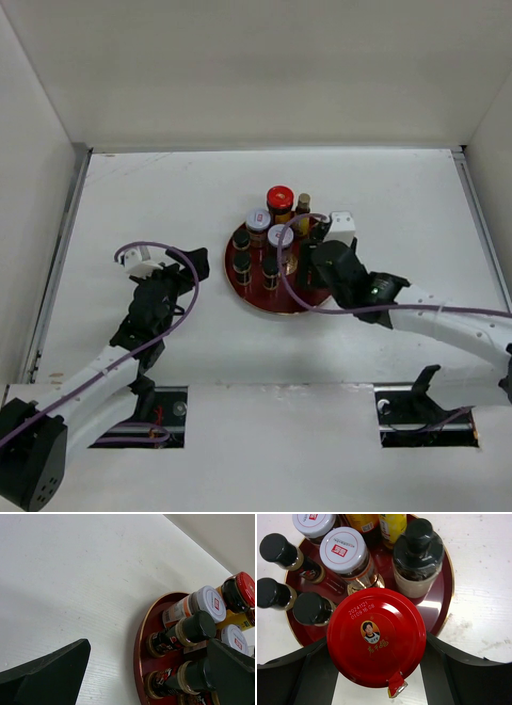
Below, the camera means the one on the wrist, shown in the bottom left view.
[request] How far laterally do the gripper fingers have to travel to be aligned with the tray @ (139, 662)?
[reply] 0.6 inches left.
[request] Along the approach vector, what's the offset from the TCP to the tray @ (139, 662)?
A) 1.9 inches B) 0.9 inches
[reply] A)
